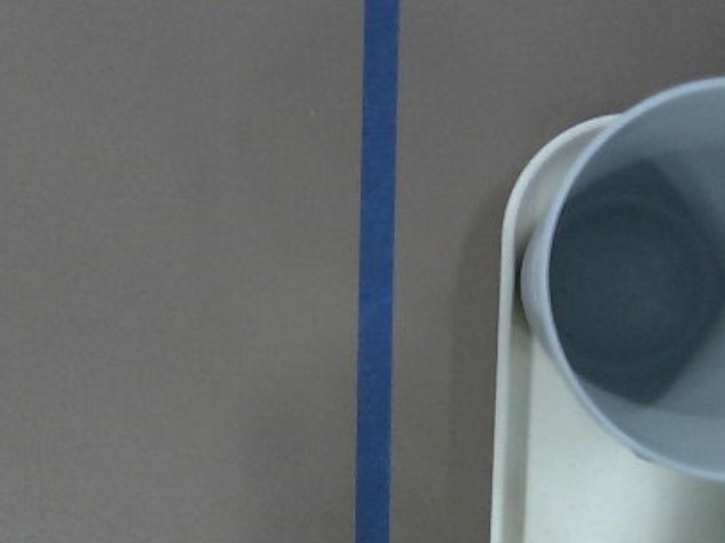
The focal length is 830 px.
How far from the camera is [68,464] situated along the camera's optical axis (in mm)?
239

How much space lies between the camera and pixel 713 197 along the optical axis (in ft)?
0.696

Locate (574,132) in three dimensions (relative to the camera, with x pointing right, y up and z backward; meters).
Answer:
(0.059, 0.039, -0.231)

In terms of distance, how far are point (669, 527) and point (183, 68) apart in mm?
192

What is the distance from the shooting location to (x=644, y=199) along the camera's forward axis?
0.232 metres

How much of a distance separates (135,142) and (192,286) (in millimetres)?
44

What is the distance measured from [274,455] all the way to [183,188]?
3.18 inches

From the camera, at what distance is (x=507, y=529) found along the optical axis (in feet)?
0.756

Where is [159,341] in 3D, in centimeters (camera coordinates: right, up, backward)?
(-5.8, -2.0, -24.0)

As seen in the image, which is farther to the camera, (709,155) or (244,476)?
(244,476)

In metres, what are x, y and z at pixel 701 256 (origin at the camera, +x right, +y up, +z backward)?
(0.097, 0.004, -0.232)

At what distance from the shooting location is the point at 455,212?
0.782 feet

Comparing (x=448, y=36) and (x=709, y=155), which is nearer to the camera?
(x=709, y=155)

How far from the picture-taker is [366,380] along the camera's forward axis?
0.780 feet

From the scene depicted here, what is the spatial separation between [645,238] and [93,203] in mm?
158

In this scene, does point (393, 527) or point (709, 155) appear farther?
point (393, 527)

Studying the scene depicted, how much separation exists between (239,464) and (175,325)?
0.144ft

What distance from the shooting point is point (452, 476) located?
236mm

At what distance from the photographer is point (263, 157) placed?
0.789ft

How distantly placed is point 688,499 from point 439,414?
7.6cm

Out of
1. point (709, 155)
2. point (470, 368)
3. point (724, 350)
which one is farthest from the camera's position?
point (470, 368)

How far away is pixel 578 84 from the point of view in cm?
23.9

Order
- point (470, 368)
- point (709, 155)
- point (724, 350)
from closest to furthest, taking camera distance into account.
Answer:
point (709, 155) → point (724, 350) → point (470, 368)
